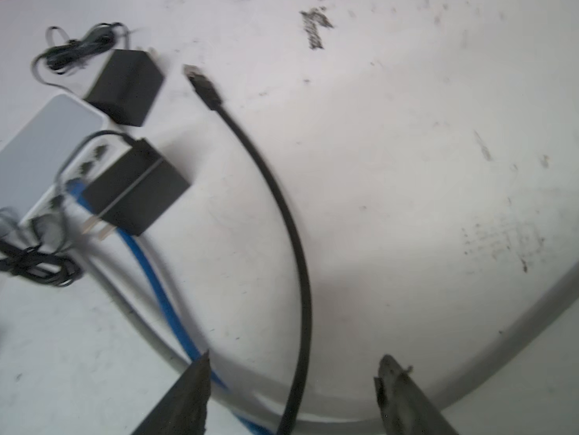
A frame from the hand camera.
distance from camera to the spot at 176,12:
26 cm
depth at the spot at 144,75:
21 cm
far object the white switch seen at 33,165 vs the black adapter seen at 135,190:
the white switch
depth reading for the spot at 431,381:
13 cm
the spot at 285,426 z-depth:
12 cm
distance camera to the spot at 138,414:
15 cm
